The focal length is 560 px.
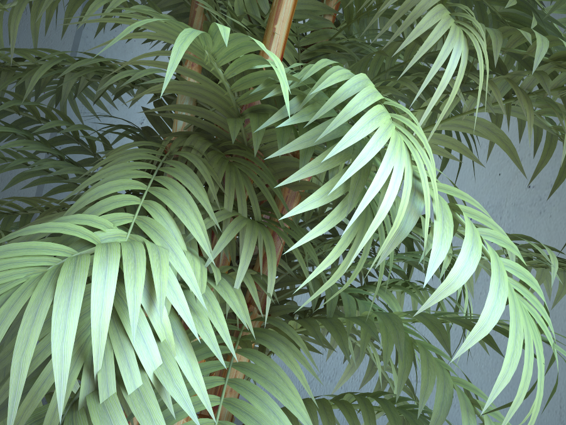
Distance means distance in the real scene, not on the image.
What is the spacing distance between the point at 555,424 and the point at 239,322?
120 centimetres

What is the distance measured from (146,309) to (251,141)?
0.26 metres

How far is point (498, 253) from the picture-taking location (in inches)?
24.7

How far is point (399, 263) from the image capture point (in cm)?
161

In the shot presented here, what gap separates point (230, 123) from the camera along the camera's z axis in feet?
1.59

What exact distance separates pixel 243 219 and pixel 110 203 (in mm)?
120

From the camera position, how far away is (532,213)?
1486 millimetres

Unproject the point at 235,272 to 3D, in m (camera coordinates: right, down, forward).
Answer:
(-0.04, 0.05, 0.50)

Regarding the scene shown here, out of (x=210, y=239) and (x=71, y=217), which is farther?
(x=210, y=239)

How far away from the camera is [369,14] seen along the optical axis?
2.05 feet

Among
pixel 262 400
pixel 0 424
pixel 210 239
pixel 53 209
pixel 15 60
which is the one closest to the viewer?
pixel 0 424

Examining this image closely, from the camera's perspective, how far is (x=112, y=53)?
2182 mm

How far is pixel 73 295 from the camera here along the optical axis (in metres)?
0.30

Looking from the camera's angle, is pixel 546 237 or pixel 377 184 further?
pixel 546 237

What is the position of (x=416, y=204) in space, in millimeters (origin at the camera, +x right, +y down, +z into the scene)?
(97, -6, 402)

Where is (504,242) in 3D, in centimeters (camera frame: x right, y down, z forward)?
(17, 2, 43)

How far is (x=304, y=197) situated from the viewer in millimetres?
616

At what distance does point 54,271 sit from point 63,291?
0.02m

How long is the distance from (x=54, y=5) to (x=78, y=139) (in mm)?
160

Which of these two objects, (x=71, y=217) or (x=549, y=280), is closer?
(x=71, y=217)

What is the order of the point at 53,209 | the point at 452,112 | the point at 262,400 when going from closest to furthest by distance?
the point at 262,400 < the point at 53,209 < the point at 452,112

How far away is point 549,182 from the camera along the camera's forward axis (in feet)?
4.85

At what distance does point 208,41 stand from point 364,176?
0.49ft
